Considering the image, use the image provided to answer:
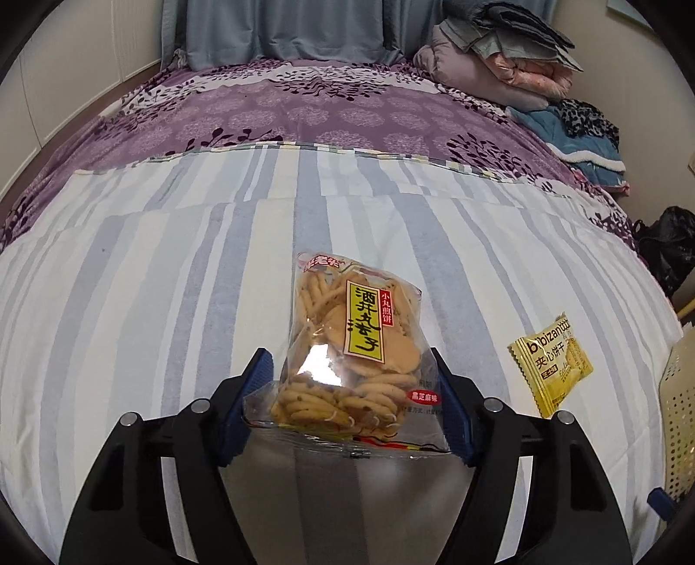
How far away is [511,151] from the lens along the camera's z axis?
0.54 meters

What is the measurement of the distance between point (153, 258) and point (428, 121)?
0.62 m

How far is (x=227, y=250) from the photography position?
0.564 feet

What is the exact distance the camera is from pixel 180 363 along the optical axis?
0.12 meters

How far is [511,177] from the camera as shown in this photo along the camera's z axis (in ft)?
1.47

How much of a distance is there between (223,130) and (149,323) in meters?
0.43

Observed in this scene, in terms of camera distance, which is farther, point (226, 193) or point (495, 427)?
point (226, 193)

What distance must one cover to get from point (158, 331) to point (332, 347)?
0.359 ft

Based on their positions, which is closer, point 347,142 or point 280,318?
point 280,318

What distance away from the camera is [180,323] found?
13.4 centimetres

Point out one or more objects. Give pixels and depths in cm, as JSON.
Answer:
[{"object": "purple flower blanket", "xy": [330, 113], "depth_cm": 47.6}]

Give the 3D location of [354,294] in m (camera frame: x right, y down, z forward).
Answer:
(0.004, 0.004, 0.115)

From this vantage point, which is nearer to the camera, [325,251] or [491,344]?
[491,344]

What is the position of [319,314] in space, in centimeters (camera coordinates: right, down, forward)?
(-1.0, 1.2, 10.7)

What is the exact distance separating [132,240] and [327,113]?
46.4 centimetres

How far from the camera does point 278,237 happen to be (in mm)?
185

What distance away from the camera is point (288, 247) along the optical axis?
179 mm

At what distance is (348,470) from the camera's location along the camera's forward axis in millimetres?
98
